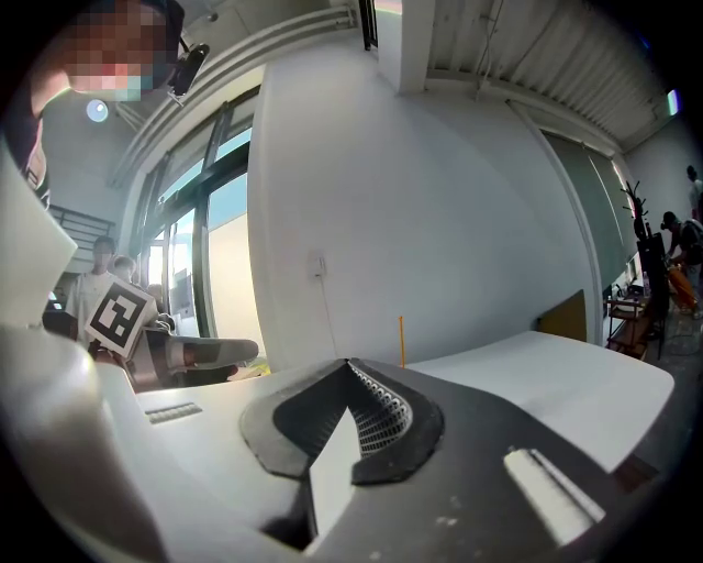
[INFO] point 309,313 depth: 79.1 cm
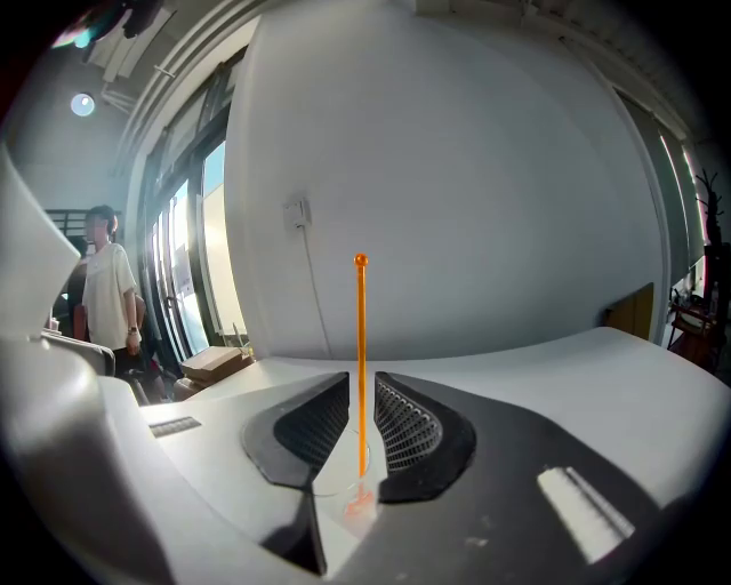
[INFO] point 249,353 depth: 66.7 cm
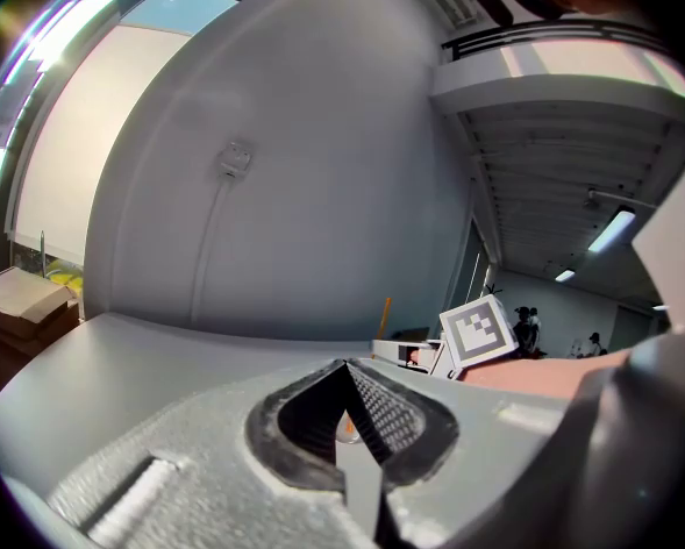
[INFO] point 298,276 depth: 63.4 cm
